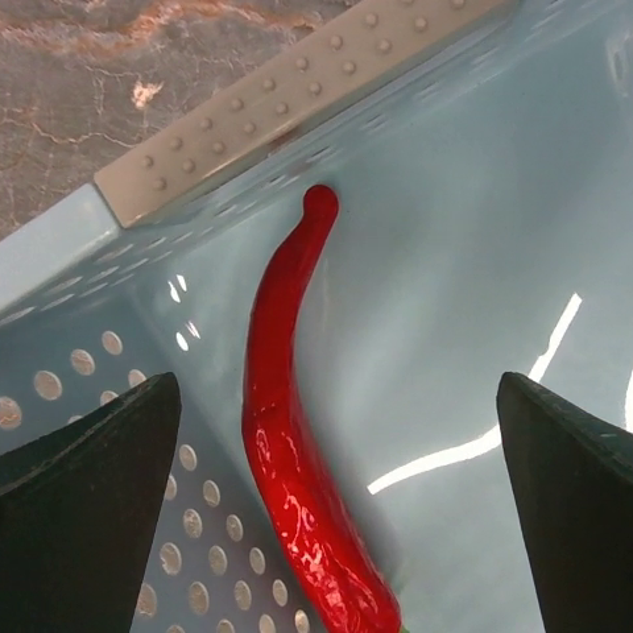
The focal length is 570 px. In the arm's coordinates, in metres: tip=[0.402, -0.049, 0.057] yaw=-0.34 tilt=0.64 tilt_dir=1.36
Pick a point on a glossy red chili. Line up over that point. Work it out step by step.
Glossy red chili: pixel (285, 396)
Going straight down, the gripper lands at: (351, 342)
Offset right in the image ≈ -0.019 m
Offset up in the image ≈ -0.012 m
Image right, in the arm's axes = (cos(yaw), sin(yaw)) = (cos(-0.34), sin(-0.34)) = (0.943, -0.333)
Image up, in the arm's axes = (-sin(yaw), cos(yaw)) = (0.333, 0.943)
Move = offset right × image right + offset up × image up = -0.019 × (0.943, -0.333) + (-0.012) × (0.333, 0.943) = (-0.022, -0.005) m
Goal = tip + move = (0.402, -0.049) + (-0.022, -0.005) = (0.380, -0.054) m
Length of the move = √((-0.022)² + (-0.005)²) = 0.023 m
Lined up before moving (within 0.02 m)? 0.023 ≥ 0.02, so no
